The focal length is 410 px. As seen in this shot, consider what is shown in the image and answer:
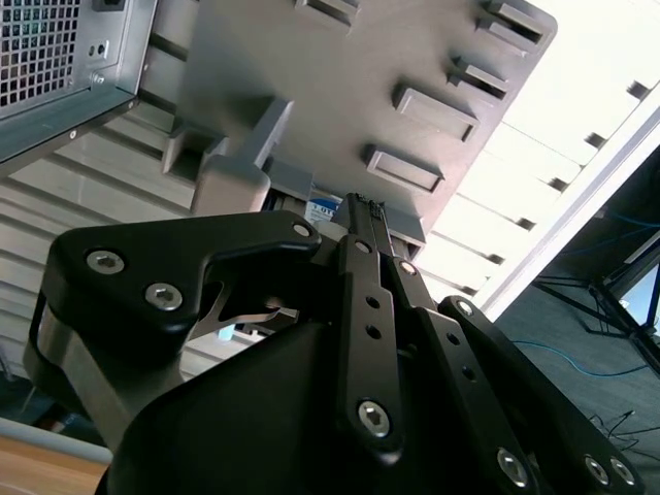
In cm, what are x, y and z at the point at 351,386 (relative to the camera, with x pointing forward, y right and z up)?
(6.8, 0.4, -2.4)

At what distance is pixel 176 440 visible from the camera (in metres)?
0.055

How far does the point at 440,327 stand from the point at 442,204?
0.797 feet

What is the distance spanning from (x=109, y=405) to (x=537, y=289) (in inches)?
57.08

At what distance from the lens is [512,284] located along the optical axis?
37.0 centimetres

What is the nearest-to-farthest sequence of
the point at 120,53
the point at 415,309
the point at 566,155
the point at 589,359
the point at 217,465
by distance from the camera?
1. the point at 217,465
2. the point at 415,309
3. the point at 120,53
4. the point at 566,155
5. the point at 589,359

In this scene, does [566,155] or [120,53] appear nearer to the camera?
[120,53]

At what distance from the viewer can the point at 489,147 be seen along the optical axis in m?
0.305

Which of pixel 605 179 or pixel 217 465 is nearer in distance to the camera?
pixel 217 465

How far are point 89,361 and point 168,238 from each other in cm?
2.9

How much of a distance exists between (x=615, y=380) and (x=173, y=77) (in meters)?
1.871

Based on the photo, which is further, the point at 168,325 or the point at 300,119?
the point at 300,119

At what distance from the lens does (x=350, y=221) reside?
5.77 inches

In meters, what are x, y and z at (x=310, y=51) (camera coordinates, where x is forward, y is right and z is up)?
(0.269, -0.012, 0.129)

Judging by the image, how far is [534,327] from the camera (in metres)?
1.419

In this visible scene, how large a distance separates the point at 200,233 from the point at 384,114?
8.85 inches

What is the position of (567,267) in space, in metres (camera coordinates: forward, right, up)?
(1.266, 0.746, -0.071)

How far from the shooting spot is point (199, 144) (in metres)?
0.295

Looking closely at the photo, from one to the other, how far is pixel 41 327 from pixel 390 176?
0.830 feet

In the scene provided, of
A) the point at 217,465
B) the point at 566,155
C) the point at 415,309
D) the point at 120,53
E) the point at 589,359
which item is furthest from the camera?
the point at 589,359

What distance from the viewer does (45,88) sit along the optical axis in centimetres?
20.9

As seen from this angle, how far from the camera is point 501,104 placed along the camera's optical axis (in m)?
0.261

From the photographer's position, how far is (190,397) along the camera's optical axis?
0.203 ft
